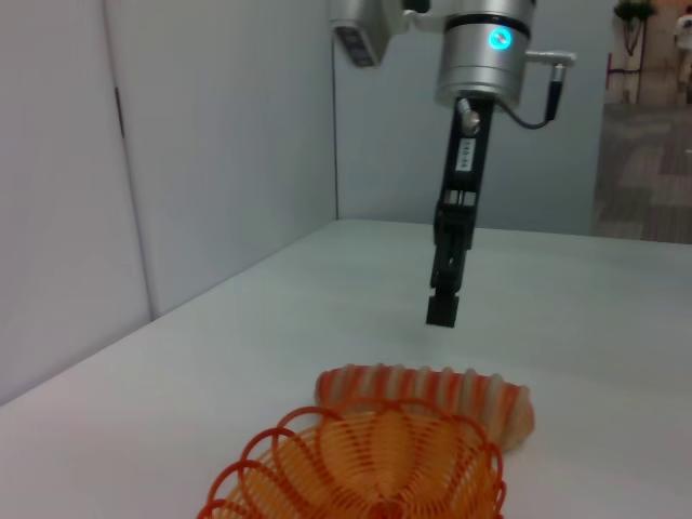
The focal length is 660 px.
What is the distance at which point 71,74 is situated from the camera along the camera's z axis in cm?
50.8

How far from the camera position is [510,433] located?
0.389 metres

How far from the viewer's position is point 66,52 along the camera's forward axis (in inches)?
19.73

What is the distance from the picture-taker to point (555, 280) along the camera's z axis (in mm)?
667

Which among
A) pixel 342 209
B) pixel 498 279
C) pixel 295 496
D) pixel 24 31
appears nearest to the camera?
pixel 295 496

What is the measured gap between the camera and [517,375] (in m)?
0.487

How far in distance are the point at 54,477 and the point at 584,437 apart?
323 mm

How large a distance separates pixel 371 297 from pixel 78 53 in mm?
333

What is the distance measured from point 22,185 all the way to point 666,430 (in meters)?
0.465

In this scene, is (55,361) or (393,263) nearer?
(55,361)

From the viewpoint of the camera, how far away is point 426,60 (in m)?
0.883

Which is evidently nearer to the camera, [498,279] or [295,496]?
[295,496]

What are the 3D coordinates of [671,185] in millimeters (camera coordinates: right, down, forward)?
(1438, -334, 2873)

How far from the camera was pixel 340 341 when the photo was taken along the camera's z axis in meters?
0.557

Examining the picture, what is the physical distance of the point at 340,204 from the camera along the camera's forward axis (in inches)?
37.77

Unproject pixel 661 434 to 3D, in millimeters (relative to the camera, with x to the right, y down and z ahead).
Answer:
(198, 106, 409)

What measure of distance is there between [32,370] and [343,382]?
0.819ft
